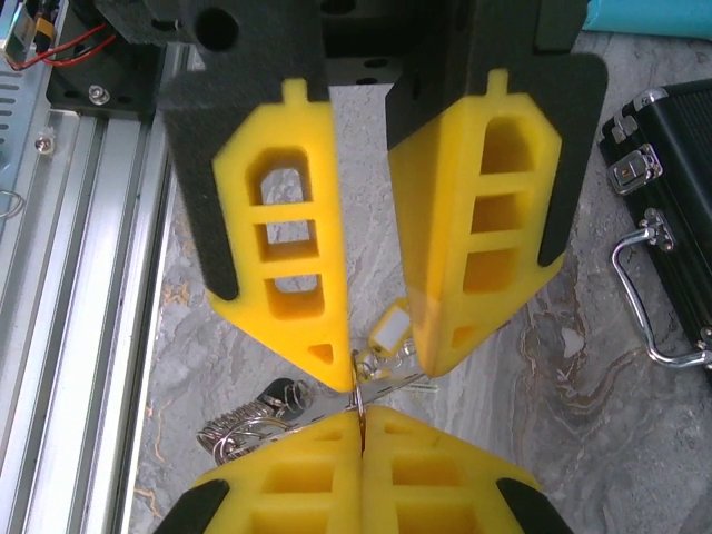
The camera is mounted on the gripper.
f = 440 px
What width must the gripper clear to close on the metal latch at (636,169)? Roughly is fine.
0.04 m

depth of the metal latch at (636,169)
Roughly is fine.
0.33 m

